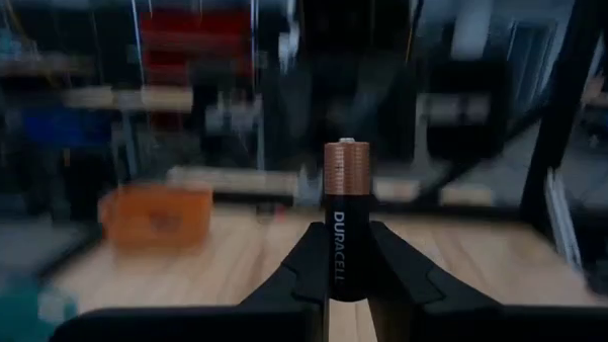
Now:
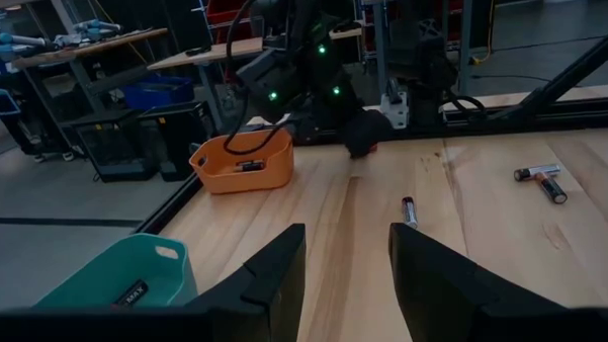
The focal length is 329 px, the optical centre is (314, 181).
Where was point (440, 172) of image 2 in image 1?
hidden
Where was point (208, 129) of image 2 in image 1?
[121, 173]
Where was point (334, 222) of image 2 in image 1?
[241, 285]
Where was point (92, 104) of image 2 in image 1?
out of view
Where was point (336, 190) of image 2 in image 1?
[247, 254]
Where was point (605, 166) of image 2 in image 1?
[467, 255]
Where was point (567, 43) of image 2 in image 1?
hidden
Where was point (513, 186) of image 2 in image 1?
hidden
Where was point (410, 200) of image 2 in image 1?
hidden
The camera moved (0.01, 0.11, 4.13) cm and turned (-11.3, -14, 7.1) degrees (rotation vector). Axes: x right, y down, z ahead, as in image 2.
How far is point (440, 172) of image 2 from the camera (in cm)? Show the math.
In image 1: hidden, so can't triangulate
Depth ≈ 45.4 cm
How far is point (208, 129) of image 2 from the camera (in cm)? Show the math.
In image 1: (121, 173)
Lens distortion: small
Corrected for the turn = (121, 173) rotated by (11.3, 14, -7.1) degrees = (212, 128)
Disparity in x = 212 - 208 = 4 px, too small to triangulate
Depth ≈ 240.2 cm
